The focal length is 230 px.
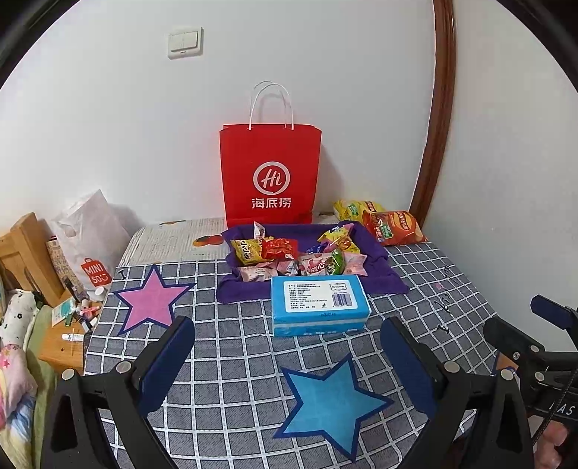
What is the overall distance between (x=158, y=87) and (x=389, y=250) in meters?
0.745

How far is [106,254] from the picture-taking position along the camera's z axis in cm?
47.6

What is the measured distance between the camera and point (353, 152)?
662mm

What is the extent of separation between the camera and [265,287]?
40.5 cm

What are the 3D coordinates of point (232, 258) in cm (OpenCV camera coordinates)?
(-11.5, 4.7, 45.4)

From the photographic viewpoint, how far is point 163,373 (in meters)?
0.068

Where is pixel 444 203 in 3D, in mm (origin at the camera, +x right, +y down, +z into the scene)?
(566, -126, 691)

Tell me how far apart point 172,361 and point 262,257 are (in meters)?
0.353

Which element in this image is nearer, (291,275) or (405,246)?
(291,275)

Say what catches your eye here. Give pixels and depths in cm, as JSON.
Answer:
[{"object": "red paper bag", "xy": [271, 174], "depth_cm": 51.5}, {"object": "purple cloth", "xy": [381, 282], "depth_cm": 43.1}]

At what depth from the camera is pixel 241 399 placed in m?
0.247

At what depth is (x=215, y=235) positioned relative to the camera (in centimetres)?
58.9

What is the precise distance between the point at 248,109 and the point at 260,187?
0.720ft

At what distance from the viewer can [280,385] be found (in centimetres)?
27.1

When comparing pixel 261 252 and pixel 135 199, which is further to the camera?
pixel 135 199

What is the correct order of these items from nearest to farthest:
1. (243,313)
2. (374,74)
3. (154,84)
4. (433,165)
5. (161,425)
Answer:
(161,425)
(243,313)
(154,84)
(374,74)
(433,165)

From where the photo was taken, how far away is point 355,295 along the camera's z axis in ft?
1.177

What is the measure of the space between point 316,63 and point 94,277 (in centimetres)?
87.2
